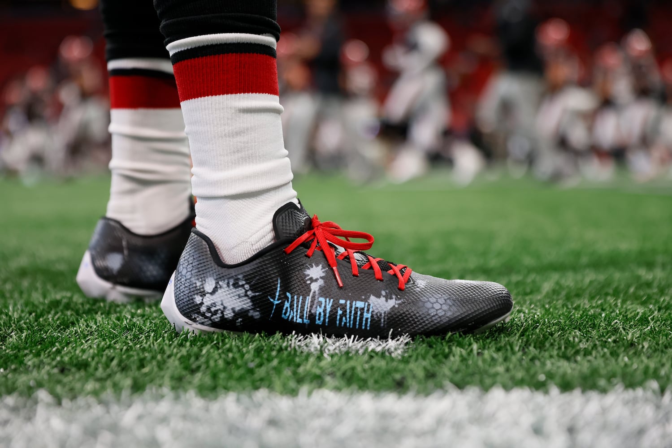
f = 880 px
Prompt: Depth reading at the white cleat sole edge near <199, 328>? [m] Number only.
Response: 0.771

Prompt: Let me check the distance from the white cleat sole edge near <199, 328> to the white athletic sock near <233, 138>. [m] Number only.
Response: 0.170

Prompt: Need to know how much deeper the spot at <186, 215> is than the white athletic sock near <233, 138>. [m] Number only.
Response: 0.231

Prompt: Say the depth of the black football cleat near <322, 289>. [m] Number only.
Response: 0.765

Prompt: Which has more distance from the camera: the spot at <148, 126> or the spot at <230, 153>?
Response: spot at <148, 126>

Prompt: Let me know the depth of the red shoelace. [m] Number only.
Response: 0.804

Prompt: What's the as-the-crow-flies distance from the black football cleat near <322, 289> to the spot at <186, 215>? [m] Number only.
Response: 0.286

